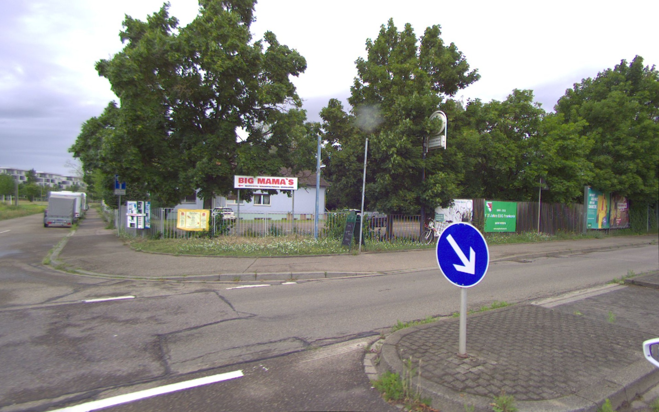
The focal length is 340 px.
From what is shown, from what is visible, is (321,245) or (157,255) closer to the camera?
(157,255)

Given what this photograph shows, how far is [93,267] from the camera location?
26.3ft

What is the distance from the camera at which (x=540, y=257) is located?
11250mm

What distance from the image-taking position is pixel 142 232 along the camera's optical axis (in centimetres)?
1307

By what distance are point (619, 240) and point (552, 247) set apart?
23.5 feet

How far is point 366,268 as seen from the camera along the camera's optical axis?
851 cm

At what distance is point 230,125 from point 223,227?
389 cm

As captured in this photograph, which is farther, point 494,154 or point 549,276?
point 494,154

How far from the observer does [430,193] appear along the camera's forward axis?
44.3ft

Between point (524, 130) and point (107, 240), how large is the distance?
21.8 meters

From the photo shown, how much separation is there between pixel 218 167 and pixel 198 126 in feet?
8.58

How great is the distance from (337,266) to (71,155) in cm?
1332

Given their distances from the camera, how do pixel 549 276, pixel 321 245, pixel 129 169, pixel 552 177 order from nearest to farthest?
pixel 549 276
pixel 321 245
pixel 129 169
pixel 552 177

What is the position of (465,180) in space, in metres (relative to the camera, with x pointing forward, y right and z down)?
(19.30, 7.62, -1.55)

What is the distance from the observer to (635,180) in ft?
71.2

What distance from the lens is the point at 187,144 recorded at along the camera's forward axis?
45.6 feet

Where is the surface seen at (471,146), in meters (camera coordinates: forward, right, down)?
(15.31, 6.31, -2.68)

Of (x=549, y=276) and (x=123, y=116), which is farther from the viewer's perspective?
(x=123, y=116)

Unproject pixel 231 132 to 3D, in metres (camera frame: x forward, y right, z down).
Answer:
(13.23, -3.94, -2.86)

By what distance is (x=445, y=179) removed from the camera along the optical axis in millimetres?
13610

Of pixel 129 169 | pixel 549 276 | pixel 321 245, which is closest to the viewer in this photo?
pixel 549 276

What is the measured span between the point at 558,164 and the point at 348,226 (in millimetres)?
13575

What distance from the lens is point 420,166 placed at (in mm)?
13796
